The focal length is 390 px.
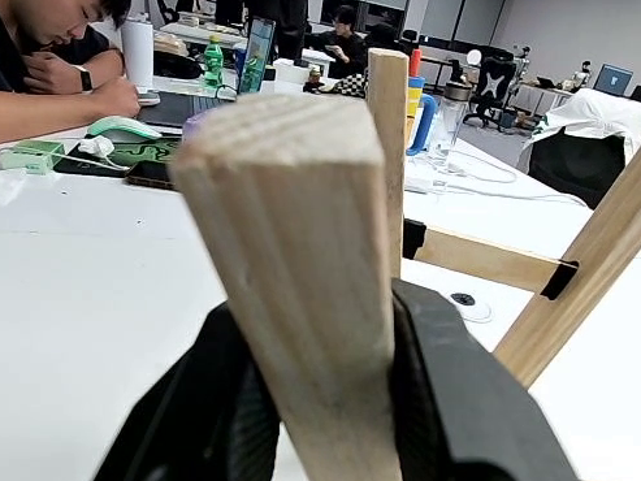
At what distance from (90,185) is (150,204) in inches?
3.80

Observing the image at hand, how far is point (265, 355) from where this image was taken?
6.4 centimetres

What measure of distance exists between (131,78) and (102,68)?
0.13 m

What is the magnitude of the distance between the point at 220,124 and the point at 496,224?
70.8cm

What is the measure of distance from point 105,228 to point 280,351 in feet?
1.55

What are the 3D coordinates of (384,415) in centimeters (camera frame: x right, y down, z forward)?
(1.2, 3.3, 7.2)

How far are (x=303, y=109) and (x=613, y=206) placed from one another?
0.19 meters

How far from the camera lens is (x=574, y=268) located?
19.8cm

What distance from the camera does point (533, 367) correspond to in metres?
0.22

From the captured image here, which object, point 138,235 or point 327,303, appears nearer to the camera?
point 327,303

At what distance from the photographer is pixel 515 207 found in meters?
0.79

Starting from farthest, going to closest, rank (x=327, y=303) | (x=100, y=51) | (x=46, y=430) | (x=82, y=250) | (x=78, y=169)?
(x=100, y=51) > (x=78, y=169) > (x=82, y=250) > (x=46, y=430) > (x=327, y=303)

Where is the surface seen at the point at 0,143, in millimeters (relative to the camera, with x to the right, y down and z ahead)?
(-497, -149, 635)

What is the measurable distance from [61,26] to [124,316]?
2.618 ft

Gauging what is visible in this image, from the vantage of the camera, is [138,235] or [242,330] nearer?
[242,330]

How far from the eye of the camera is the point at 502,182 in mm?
923

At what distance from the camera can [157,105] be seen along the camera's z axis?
985 millimetres

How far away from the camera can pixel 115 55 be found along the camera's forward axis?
1123mm

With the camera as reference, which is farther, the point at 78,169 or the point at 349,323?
the point at 78,169

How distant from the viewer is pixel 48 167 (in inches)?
22.86

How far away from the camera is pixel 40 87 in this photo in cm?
90.5

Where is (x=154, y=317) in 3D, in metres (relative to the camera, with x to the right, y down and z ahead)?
(-0.146, 0.069, 0.346)

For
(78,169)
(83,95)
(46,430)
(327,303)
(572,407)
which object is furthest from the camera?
(83,95)
